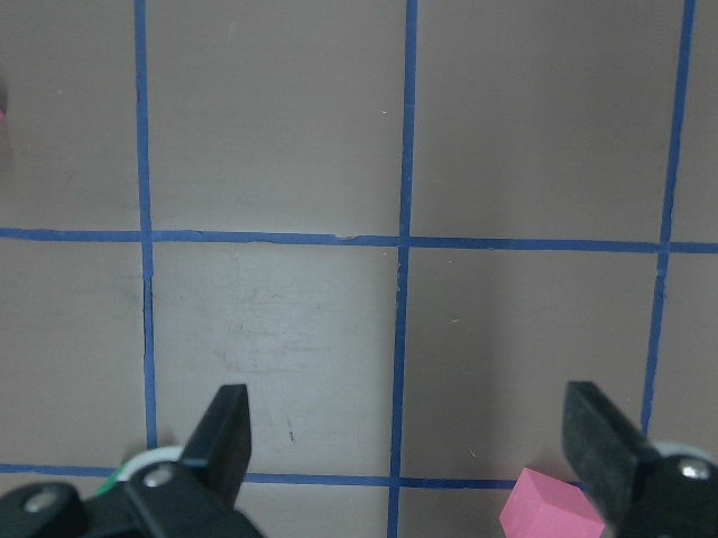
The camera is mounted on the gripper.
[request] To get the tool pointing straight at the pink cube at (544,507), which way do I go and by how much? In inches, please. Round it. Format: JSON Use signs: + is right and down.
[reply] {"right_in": 5, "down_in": 9}
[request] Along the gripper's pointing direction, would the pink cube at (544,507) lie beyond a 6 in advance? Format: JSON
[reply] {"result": true}
